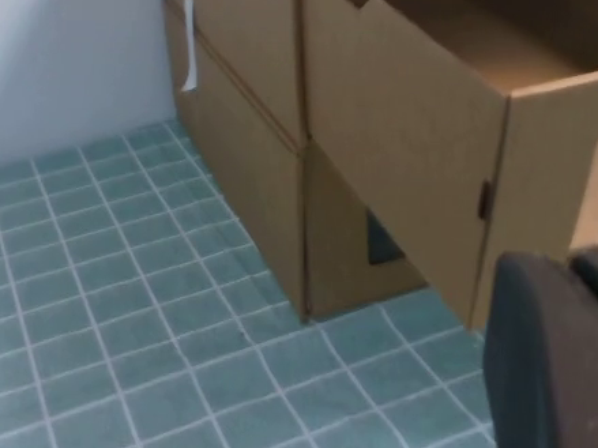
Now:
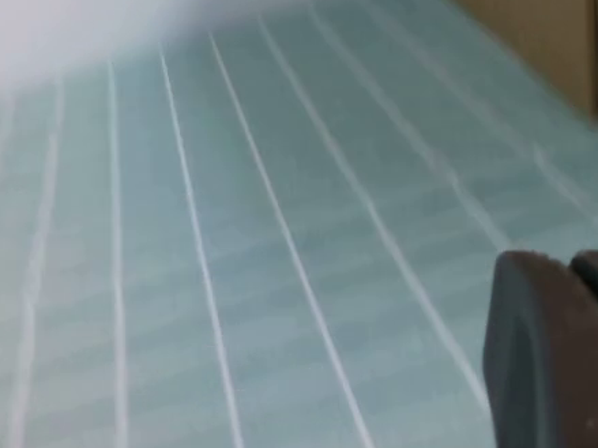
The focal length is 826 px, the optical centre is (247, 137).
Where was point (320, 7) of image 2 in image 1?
[90, 152]
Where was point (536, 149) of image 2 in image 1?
[258, 340]
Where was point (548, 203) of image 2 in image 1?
[262, 399]
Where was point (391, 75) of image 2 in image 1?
[148, 244]
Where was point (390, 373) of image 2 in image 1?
out of view
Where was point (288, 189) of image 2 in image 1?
[50, 373]
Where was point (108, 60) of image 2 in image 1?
out of view
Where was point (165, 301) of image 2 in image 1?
out of view
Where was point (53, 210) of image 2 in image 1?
out of view
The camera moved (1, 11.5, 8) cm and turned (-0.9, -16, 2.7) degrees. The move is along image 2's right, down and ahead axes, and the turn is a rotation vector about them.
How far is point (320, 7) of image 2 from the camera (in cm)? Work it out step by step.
Same point in image 1: (90, 152)
Lens distortion: small
Corrected for the turn = (90, 152) rotated by (0.9, 16, -2.7) degrees = (323, 141)
Parallax in y = 141 - 7 = 134 px
Pixels from centre = 141 - 137 = 4 px
Depth = (focal length · move down - pixels from centre · move ahead) / parallax = (826 · 11.5 - 4 · 8) / 134 = (9499 - 32) / 134 = 9467 / 134 = 70.6 cm
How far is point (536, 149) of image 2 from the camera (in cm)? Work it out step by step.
Same point in image 1: (258, 340)
Lens distortion: small
Corrected for the turn = (258, 340) rotated by (0.9, 16, -2.7) degrees = (505, 329)
Parallax in y = 329 - 149 = 180 px
Pixels from centre = 329 - 137 = 192 px
Depth = (focal length · move down - pixels from centre · move ahead) / parallax = (826 · 11.5 - 192 · 8) / 180 = (9499 - 1536) / 180 = 7963 / 180 = 44.2 cm
